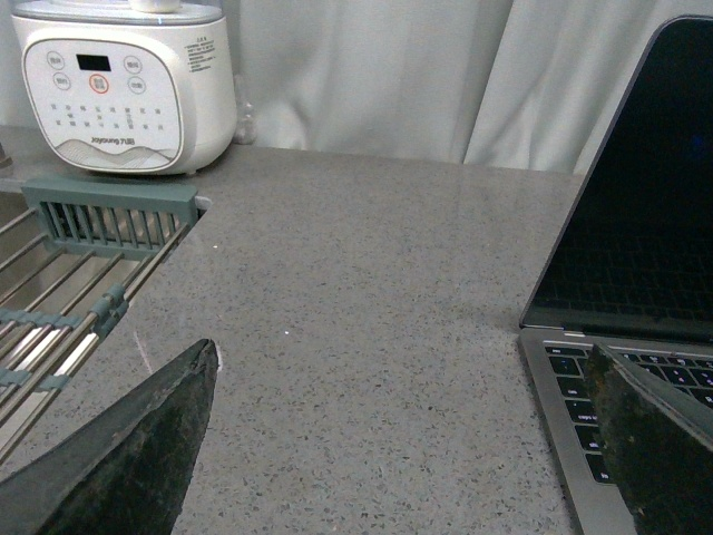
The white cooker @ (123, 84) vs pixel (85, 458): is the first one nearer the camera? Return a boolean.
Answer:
false
